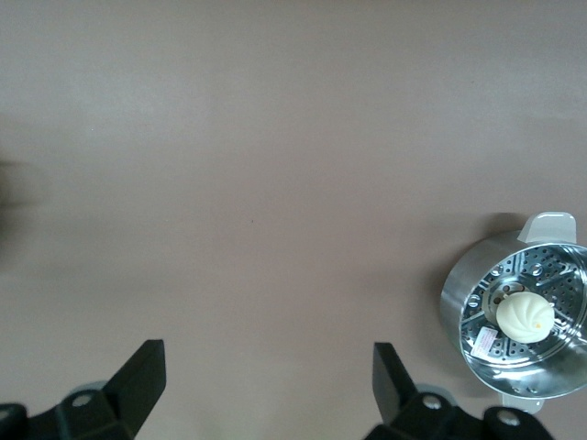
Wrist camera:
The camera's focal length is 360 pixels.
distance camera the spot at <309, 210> 54.0 centimeters
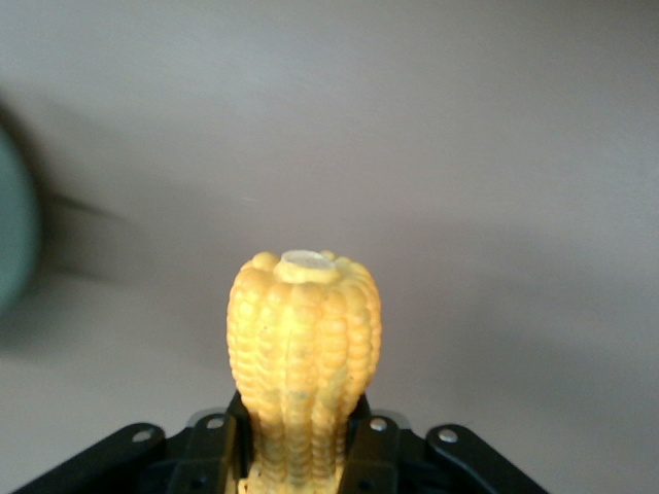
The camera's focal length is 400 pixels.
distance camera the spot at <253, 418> 13.2 centimeters
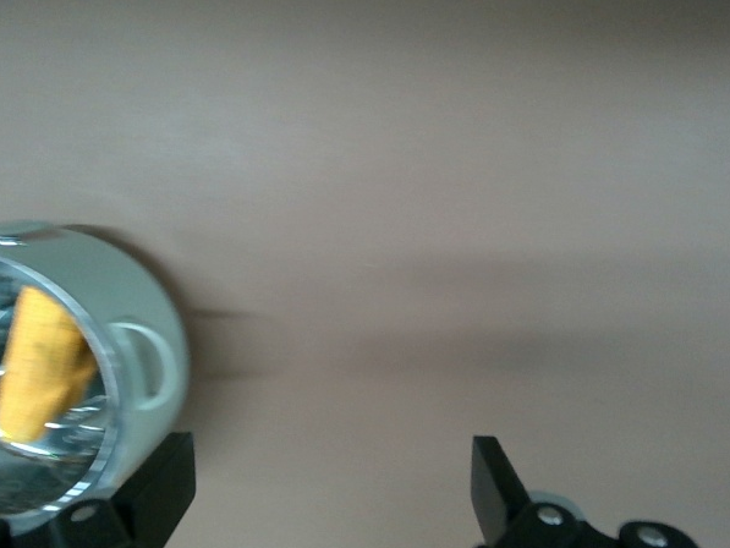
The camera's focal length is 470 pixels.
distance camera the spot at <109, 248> 41.8 centimeters
